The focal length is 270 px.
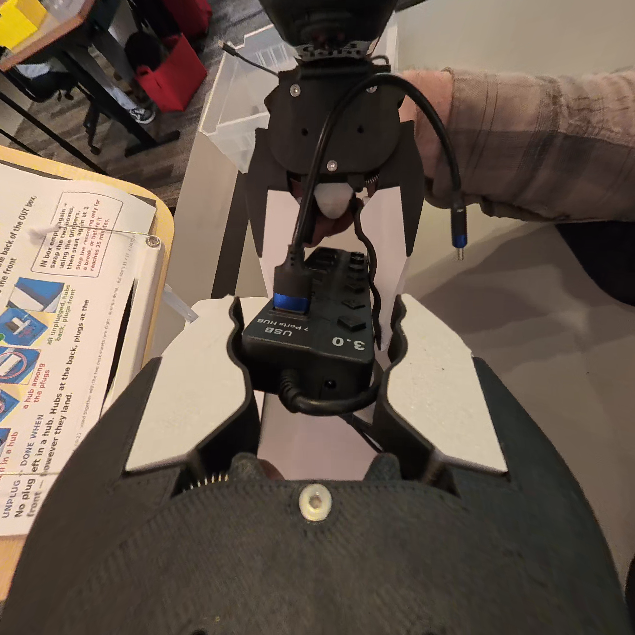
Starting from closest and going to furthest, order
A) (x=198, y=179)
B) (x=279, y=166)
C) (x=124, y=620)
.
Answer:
(x=124, y=620), (x=279, y=166), (x=198, y=179)

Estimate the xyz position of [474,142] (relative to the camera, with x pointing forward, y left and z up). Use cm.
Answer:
(20.4, -12.0, 13.4)

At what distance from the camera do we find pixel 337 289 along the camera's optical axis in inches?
5.46

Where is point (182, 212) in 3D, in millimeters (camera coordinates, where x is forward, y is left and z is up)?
(542, 274, 214)

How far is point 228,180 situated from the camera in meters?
0.524

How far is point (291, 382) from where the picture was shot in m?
0.091

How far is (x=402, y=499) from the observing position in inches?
1.94

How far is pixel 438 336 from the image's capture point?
0.313ft

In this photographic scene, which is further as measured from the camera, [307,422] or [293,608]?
[307,422]

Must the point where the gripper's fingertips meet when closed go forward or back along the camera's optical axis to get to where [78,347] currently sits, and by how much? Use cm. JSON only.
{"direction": "forward", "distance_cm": 7.2}

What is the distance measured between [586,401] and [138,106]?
317.2 centimetres

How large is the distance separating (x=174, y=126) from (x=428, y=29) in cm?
234.4

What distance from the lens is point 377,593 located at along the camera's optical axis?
0.039 meters

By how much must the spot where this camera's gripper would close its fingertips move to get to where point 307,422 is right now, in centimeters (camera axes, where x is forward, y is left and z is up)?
(18.9, 1.3, -14.1)

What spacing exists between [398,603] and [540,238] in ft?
1.270

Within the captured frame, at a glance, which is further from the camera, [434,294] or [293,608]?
[434,294]

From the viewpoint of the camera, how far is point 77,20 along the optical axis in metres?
1.370

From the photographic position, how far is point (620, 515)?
22.2cm

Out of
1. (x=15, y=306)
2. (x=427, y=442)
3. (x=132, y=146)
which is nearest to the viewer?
(x=427, y=442)

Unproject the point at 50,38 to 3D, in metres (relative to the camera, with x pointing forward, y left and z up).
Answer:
(1.439, 1.444, 1.508)

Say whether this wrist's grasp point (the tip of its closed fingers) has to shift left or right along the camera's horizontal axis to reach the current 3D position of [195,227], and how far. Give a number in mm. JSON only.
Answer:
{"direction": "left", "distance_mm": 236}

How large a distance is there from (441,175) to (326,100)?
129mm

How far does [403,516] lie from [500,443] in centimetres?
3.2

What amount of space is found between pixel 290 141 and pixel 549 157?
0.672 ft

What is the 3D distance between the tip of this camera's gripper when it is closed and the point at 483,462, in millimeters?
101

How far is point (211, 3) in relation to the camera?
2614 millimetres

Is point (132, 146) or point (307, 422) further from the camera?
point (132, 146)
